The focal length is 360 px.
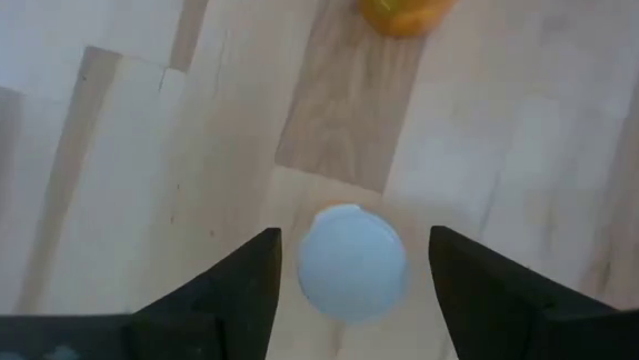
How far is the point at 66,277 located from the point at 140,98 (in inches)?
3.17

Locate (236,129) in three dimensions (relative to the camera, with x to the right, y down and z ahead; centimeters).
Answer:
(-3.4, -2.1, 14.7)

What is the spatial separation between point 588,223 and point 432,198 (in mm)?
66

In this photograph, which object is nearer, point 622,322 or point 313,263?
point 622,322

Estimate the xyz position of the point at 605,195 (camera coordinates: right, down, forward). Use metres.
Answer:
(0.118, 0.006, 0.150)

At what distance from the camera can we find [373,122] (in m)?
0.148

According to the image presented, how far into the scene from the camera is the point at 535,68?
0.488 ft

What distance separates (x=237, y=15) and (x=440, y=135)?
0.097 meters

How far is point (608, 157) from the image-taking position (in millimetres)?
150

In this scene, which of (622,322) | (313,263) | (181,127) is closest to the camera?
(622,322)

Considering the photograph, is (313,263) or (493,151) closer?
(313,263)

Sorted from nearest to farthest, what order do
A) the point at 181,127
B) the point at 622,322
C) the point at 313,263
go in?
the point at 622,322, the point at 313,263, the point at 181,127

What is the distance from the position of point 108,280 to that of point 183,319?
11.6 cm

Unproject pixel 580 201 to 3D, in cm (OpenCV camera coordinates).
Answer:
(10.8, 0.9, 15.0)

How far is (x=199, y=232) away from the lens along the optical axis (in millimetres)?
147

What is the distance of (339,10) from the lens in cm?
14.7

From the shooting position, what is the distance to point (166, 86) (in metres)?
0.146

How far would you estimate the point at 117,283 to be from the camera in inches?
5.79

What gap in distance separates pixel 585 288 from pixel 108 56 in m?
0.219

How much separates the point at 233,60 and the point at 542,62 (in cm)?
12.7

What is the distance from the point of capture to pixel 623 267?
151 millimetres

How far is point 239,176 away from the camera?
14.7 centimetres
